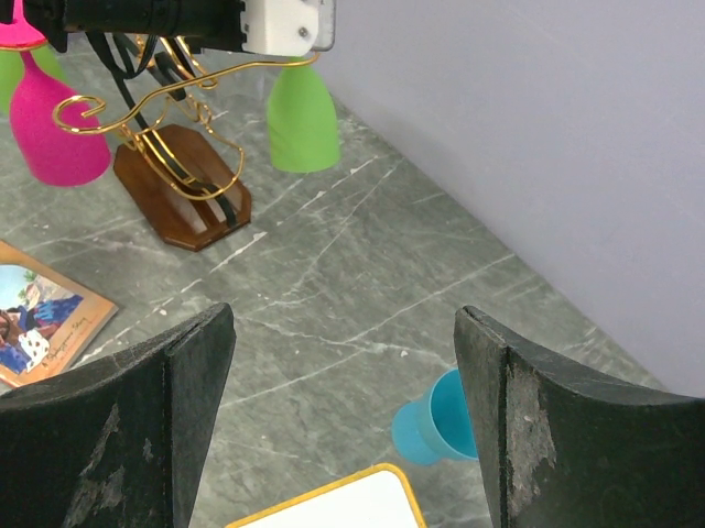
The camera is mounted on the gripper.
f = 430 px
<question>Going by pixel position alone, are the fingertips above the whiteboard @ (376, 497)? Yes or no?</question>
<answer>Yes</answer>
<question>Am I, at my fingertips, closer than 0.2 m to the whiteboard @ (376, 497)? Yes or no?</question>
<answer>No</answer>
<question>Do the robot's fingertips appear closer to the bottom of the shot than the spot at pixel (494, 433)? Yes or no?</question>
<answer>No</answer>
